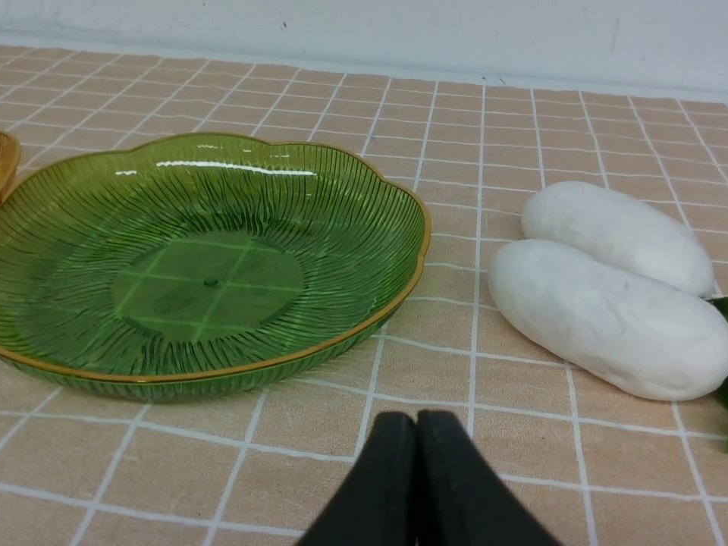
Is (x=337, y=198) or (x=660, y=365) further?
(x=337, y=198)

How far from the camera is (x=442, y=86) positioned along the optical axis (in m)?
0.717

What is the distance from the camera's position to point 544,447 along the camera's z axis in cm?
30.6

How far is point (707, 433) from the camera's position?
12.46 inches

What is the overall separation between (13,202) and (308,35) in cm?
43.1

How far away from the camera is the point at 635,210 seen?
39.6 centimetres

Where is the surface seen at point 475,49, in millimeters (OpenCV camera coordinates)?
(120, -240, 741)

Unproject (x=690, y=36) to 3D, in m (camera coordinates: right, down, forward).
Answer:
(0.335, -0.244, 0.701)

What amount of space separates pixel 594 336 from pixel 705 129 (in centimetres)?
41.7

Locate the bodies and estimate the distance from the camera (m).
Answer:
(607, 318), 0.326 m

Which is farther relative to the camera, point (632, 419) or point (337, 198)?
point (337, 198)

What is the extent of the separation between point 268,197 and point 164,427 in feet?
0.682

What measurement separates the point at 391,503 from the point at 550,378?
27.7 centimetres

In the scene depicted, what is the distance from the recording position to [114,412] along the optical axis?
1.039ft

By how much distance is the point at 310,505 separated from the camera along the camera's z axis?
28.0cm

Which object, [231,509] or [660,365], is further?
[660,365]

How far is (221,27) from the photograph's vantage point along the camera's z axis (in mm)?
767

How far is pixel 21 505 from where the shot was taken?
0.274 metres

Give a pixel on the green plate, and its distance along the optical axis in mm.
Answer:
(44, 365), 291 mm
